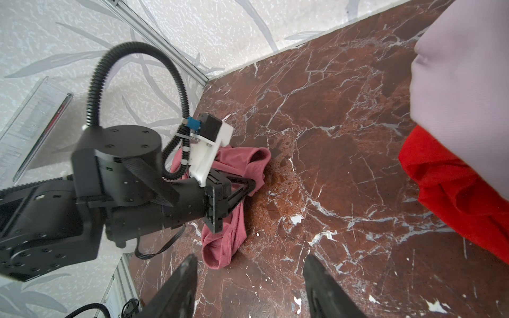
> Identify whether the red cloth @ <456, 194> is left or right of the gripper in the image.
Right, as far as I can tell.
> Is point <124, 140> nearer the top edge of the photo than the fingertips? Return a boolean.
True.
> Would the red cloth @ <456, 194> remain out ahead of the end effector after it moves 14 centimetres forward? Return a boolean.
False
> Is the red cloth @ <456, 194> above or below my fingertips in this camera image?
The red cloth @ <456, 194> appears above the fingertips in the camera image.
